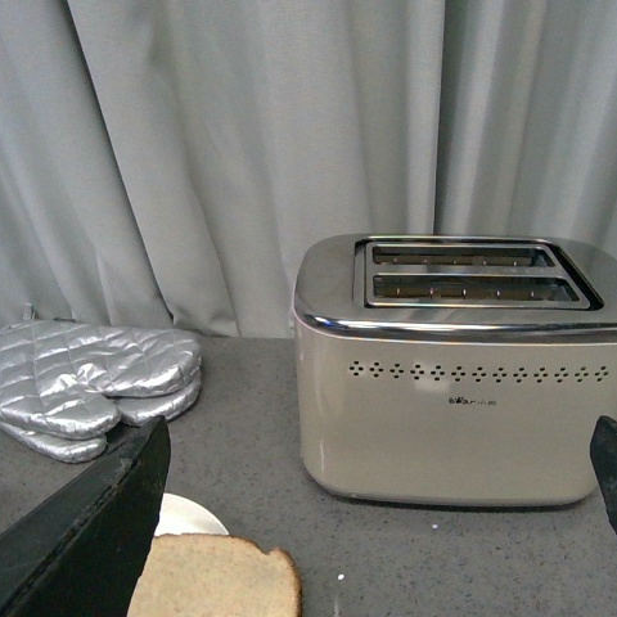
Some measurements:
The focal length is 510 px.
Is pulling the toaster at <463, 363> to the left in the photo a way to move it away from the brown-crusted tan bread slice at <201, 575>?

no

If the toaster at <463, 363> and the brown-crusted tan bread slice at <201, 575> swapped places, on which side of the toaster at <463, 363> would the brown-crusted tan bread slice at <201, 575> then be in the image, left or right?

right

